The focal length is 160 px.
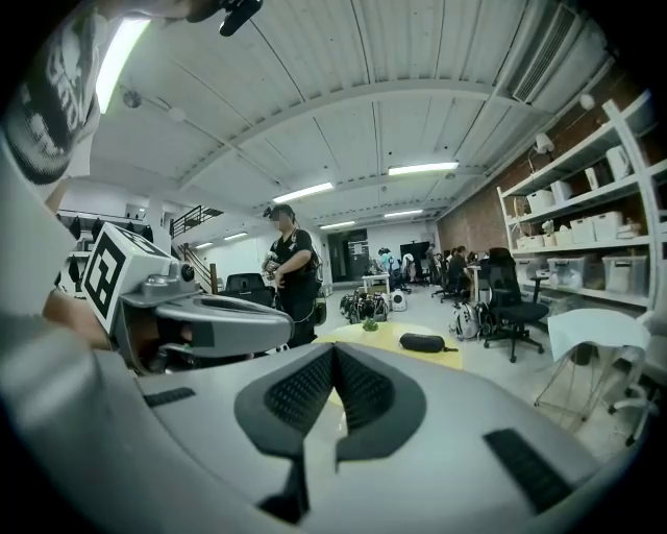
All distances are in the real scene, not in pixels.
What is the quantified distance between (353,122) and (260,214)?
3.172 meters

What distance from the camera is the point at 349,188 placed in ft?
10.187

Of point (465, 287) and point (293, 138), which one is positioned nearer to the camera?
point (293, 138)

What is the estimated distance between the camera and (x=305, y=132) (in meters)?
1.722

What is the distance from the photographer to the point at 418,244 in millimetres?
4947

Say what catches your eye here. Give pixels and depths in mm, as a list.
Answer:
- case (420, 342): 479 mm

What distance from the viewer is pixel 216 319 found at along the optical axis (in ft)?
0.299

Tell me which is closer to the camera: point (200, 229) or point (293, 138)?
point (293, 138)

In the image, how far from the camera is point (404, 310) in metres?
2.975

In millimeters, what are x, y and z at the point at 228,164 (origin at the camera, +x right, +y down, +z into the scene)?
(-1652, -1603, 2007)

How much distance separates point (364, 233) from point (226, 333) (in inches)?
215.12

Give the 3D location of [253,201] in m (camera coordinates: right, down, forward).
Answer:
(-1.945, -1.557, 3.535)

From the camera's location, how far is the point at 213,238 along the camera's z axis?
4.815 metres

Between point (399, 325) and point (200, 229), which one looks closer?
point (399, 325)

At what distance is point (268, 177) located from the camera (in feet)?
8.707

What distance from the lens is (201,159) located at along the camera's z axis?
5.588 ft

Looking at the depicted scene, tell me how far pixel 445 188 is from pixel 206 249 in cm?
824.0

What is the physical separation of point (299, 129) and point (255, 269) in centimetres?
420.6
